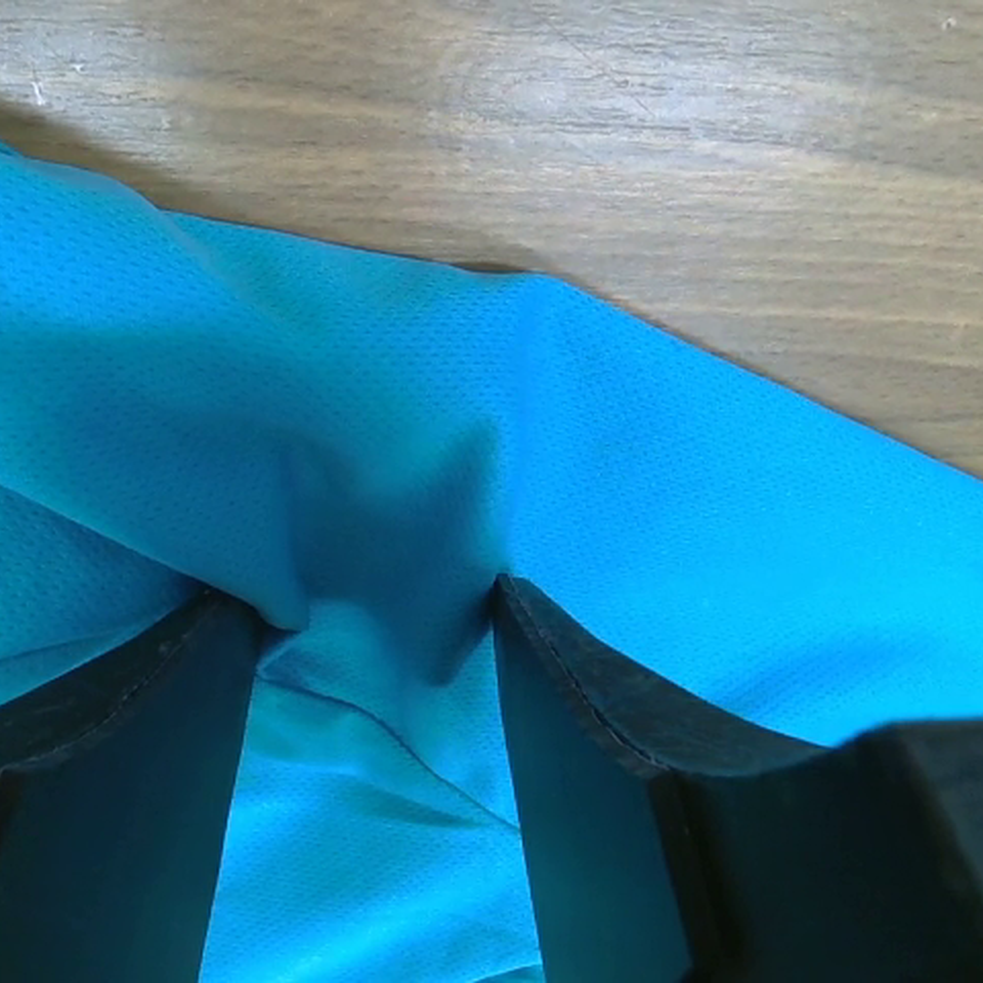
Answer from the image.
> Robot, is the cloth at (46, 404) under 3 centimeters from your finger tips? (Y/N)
N
